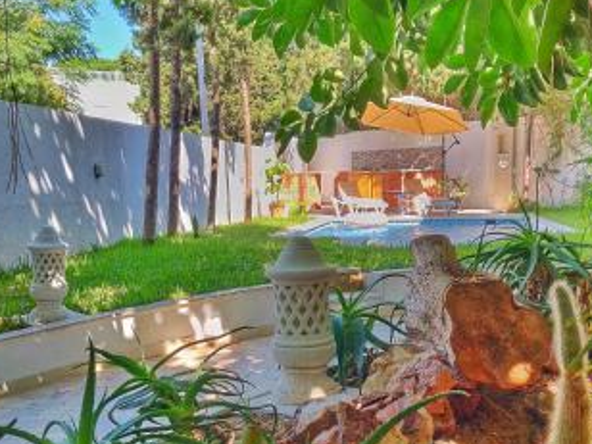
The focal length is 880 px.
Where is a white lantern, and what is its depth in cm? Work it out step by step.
Pixel: (302, 321)
Endpoints: (300, 235), (304, 402)
Size in pixels = sqrt((304 - 300)^2 + (402 - 235)^2) = 167 px
Actual size ≈ 68.6 cm
Distance from the camera = focal length * actual size / size in pixels = 880 * 68.6 / 167 = 361.5 cm
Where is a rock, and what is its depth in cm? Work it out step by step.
Pixel: (473, 320)
Endpoints: (412, 246), (539, 379)
Size in pixels = sqrt((539 - 412)^2 + (379 - 246)^2) = 184 px
Actual size ≈ 53.4 cm
Distance from the camera = focal length * actual size / size in pixels = 880 * 53.4 / 184 = 255.4 cm
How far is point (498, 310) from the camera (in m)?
2.56
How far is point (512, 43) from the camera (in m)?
1.99
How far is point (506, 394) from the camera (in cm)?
262.6
